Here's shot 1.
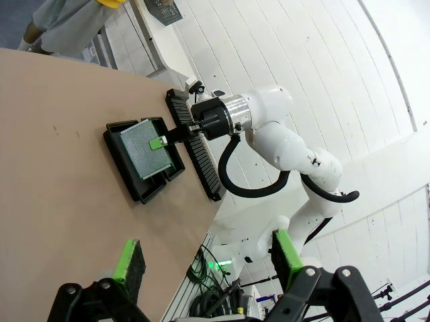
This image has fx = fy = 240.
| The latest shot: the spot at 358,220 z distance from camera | 1.88 meters |
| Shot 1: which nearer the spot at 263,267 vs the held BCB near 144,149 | the held BCB near 144,149 |
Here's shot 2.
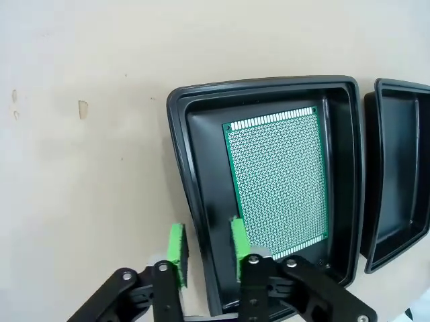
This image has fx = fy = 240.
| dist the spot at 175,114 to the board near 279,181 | 0.10 meters |
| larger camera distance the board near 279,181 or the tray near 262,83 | the board |
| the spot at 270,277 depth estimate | 0.09 meters |
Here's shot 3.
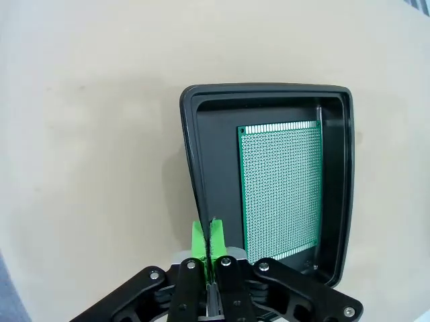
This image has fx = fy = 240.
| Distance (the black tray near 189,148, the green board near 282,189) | 0.09 meters |
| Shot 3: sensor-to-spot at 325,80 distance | 0.19 meters |
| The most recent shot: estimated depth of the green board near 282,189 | 0.18 meters |
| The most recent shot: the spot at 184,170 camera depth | 0.18 meters |
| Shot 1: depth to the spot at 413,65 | 1.49 meters |
